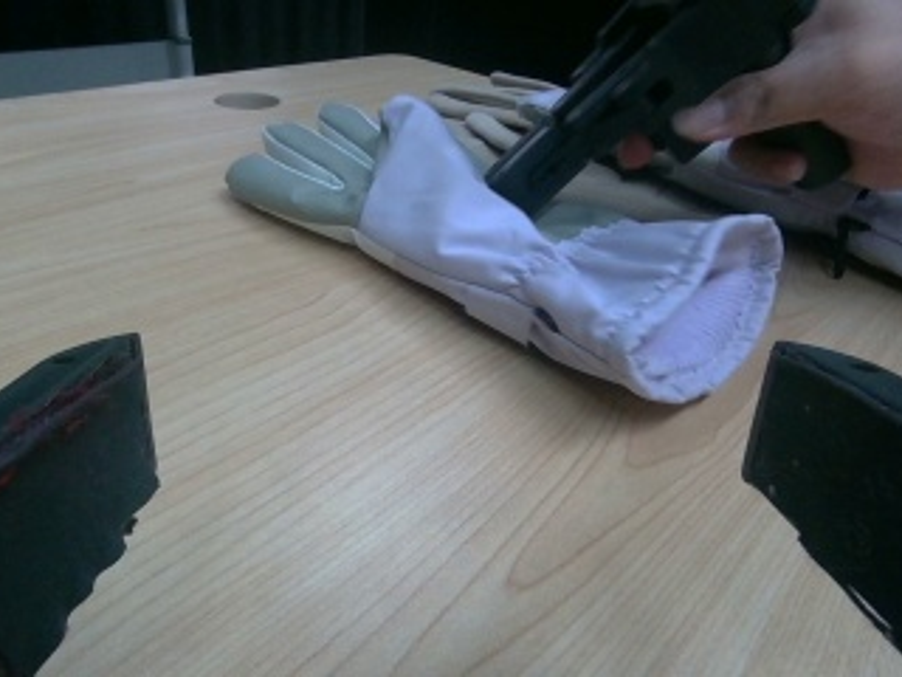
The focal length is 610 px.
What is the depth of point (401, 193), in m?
0.251
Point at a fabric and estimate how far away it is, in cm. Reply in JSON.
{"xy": [635, 300], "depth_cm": 19.9}
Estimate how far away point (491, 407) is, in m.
0.196
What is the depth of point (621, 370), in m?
0.185
